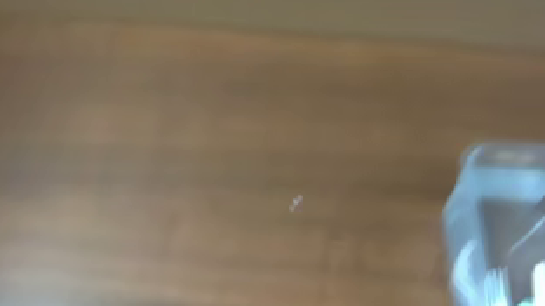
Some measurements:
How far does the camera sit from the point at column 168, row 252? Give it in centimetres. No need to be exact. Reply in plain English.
The camera sees the point at column 168, row 252 at a depth of 58 centimetres.
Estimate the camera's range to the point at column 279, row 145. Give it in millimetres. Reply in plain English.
Relative to the camera, the point at column 279, row 145 sits at a depth of 666 millimetres.
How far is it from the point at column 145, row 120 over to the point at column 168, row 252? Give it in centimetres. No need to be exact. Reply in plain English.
From the point at column 145, row 120 to the point at column 168, row 252 it is 18 centimetres.
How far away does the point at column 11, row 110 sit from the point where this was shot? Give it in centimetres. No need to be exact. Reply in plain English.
The depth of the point at column 11, row 110 is 68 centimetres.
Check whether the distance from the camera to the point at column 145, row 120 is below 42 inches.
Yes.
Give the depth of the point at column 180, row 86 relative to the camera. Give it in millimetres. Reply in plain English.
Relative to the camera, the point at column 180, row 86 sits at a depth of 712 millimetres.
